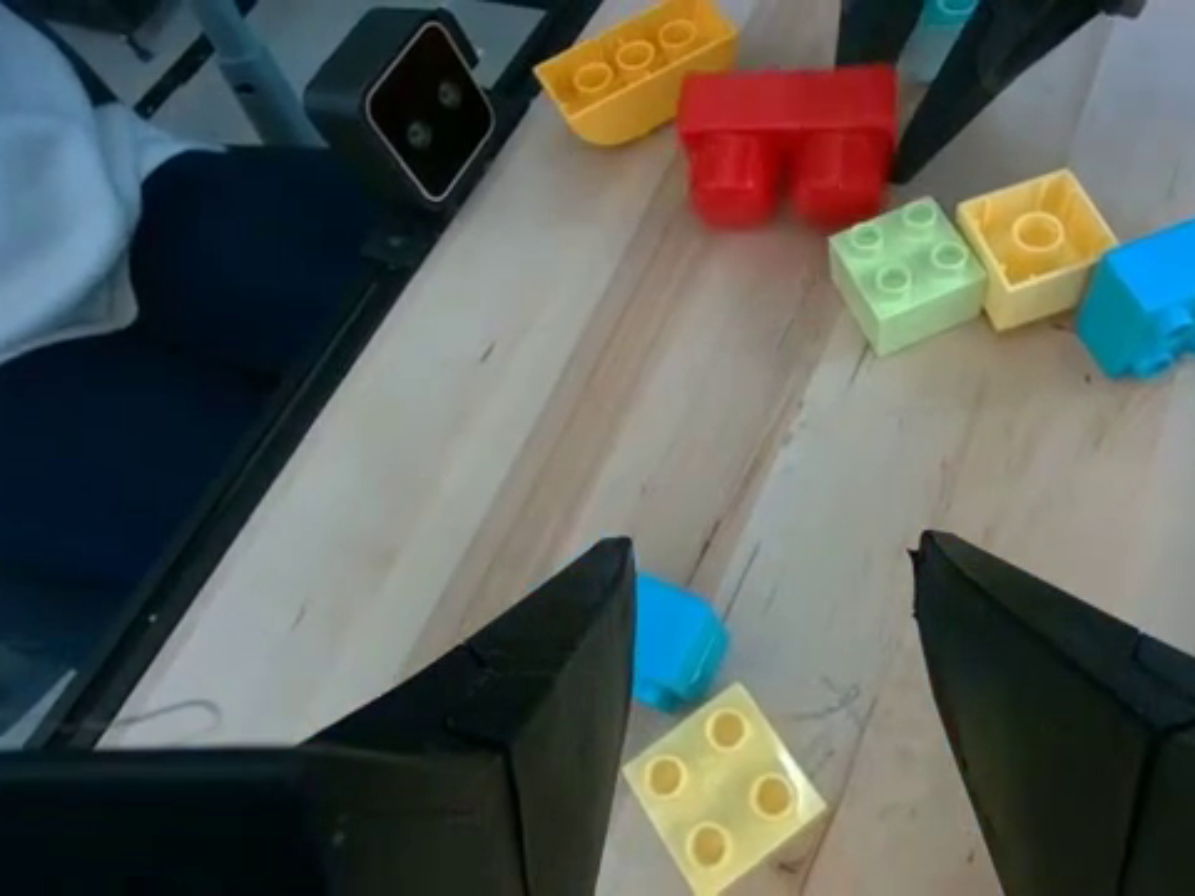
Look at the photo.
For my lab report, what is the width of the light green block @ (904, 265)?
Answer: 3.4 centimeters
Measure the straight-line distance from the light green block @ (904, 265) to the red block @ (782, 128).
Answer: 5.6 centimeters
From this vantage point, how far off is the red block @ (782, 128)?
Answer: 23.3 centimeters
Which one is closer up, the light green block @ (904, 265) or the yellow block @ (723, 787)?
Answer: the yellow block
